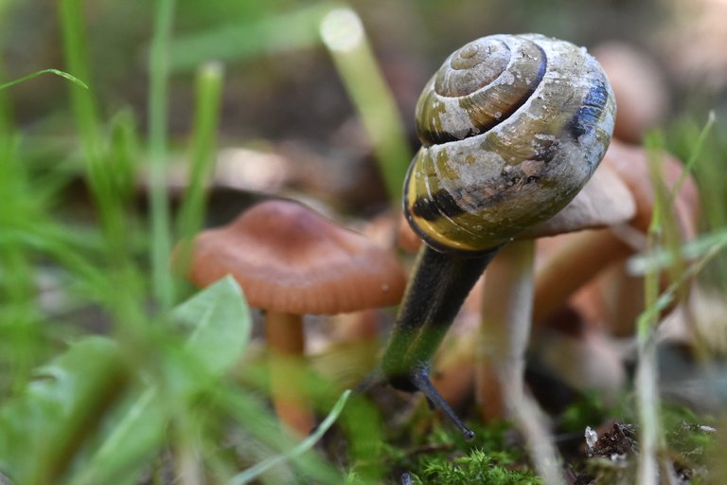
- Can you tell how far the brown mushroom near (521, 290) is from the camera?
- 114 mm
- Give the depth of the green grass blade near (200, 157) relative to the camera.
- 125 mm
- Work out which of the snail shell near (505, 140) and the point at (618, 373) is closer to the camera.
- the snail shell near (505, 140)
